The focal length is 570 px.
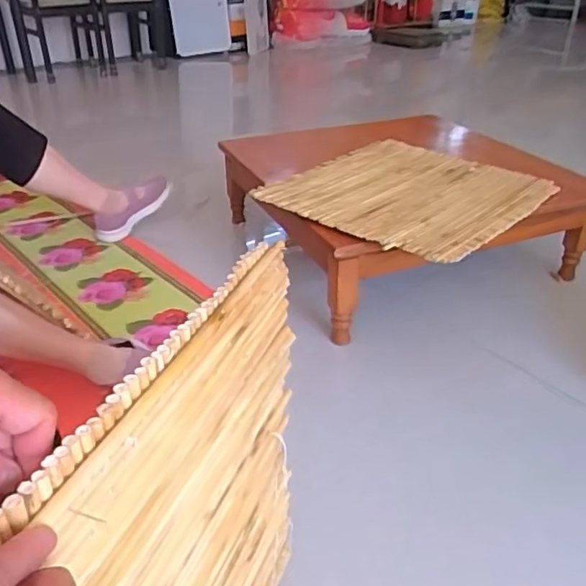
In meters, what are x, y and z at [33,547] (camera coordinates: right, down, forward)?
(-0.105, 0.103, 0.230)

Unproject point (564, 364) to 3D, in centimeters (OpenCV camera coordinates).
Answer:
(51.7, 13.7, 108.4)

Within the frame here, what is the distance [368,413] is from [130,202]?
85.6 cm

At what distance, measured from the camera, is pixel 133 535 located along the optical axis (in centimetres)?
32.0

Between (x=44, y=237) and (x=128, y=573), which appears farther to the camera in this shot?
(x=44, y=237)

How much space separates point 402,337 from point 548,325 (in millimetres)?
324

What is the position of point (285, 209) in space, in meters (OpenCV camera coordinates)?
(-0.014, -0.159, 1.088)

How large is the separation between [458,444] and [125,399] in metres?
0.72

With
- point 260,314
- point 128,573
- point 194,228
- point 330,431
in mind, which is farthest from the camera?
point 194,228

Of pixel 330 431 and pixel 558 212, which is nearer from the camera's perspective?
pixel 330 431

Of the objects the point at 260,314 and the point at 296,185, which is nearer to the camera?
the point at 260,314

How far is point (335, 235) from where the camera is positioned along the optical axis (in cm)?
100.9

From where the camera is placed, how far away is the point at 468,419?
0.94m

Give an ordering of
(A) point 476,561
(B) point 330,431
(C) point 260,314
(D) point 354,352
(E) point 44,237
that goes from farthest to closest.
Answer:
(E) point 44,237, (D) point 354,352, (B) point 330,431, (A) point 476,561, (C) point 260,314

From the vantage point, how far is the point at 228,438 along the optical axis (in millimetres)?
423

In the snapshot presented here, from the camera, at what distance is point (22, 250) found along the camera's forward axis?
4.773ft

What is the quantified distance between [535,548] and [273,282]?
0.55 m

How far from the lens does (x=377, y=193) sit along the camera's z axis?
1.14 meters

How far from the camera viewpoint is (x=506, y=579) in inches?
27.85

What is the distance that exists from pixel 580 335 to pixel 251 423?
92.3cm

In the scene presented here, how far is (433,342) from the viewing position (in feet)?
3.61

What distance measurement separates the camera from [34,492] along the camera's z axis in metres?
0.25

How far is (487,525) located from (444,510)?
0.06 meters
